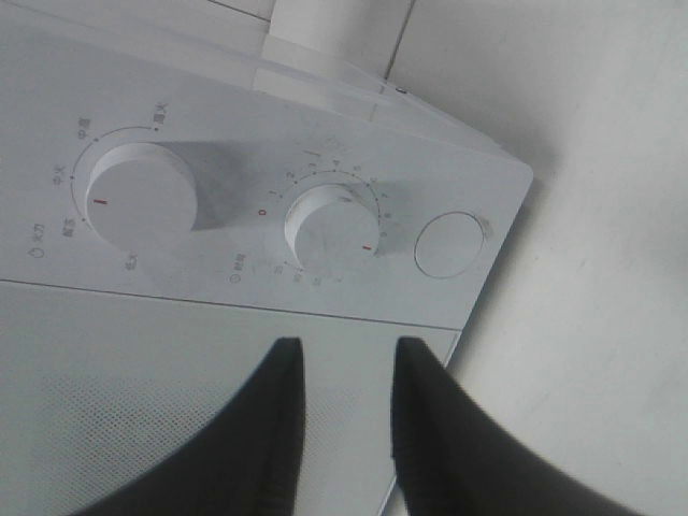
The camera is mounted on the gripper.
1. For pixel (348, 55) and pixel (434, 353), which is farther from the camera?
Pixel (348, 55).
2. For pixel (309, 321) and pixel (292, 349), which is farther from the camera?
Pixel (309, 321).
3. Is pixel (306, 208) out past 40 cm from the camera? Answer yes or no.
No.
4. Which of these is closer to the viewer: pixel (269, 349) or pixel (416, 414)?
Pixel (416, 414).
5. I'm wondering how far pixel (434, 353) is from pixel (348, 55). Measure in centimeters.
~37.8 cm.
